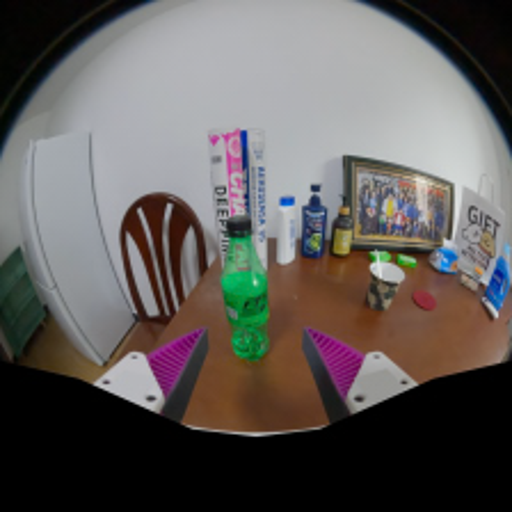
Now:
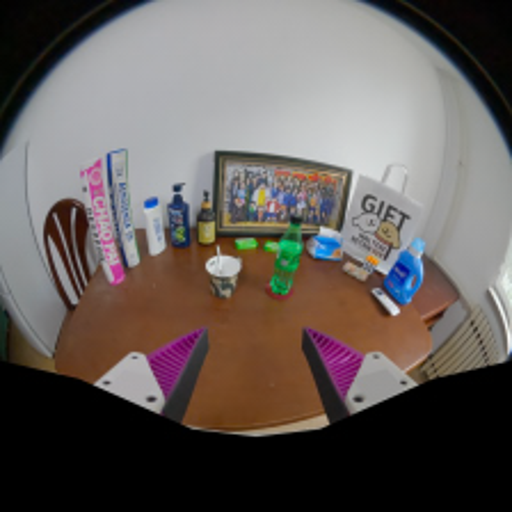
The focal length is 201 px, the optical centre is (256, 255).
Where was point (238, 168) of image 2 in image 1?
[367, 175]
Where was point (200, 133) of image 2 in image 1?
[324, 136]
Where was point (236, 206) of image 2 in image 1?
[368, 217]
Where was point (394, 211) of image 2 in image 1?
[490, 220]
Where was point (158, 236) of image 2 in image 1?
[291, 242]
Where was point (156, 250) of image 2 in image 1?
[286, 258]
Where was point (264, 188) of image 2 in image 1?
[391, 198]
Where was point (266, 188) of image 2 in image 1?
[393, 198]
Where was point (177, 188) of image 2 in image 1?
[315, 188]
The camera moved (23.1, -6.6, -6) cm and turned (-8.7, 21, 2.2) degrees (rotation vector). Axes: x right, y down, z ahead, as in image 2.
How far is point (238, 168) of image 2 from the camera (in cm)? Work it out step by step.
Match in image 1: (367, 175)
Lens distortion: too large to triangulate
Estimated depth ≈ 73.3 cm
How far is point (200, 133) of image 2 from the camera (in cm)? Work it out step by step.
Match in image 1: (324, 136)
Lens distortion: too large to triangulate
Estimated depth ≈ 65.7 cm
